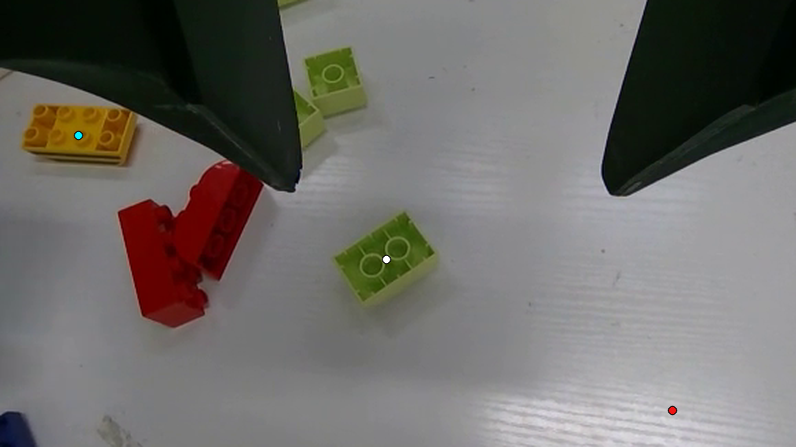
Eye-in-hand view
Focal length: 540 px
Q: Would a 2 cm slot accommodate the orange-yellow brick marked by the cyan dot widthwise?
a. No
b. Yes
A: a.
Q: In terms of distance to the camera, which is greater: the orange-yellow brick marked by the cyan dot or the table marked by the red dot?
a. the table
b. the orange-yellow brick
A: b.
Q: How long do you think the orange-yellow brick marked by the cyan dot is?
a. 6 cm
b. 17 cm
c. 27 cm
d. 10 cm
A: a.
